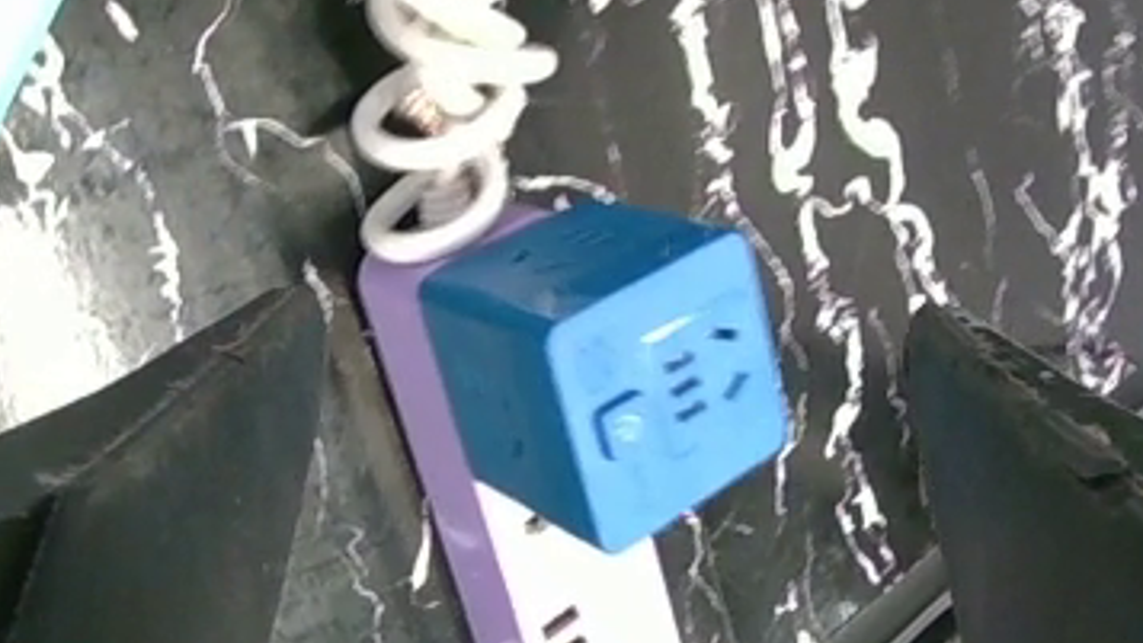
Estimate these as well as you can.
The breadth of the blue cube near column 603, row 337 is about 0.079 m.
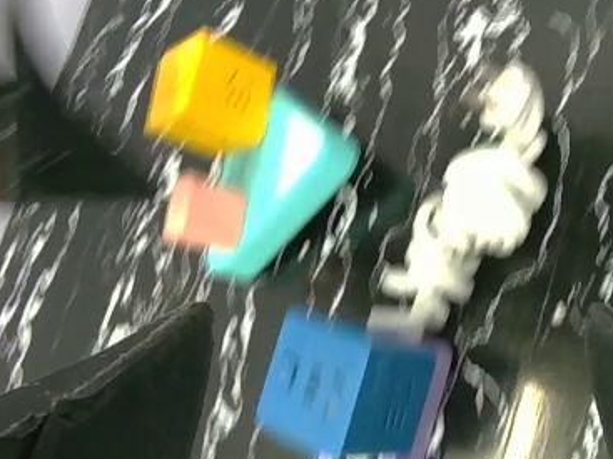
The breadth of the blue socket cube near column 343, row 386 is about 0.081 m.
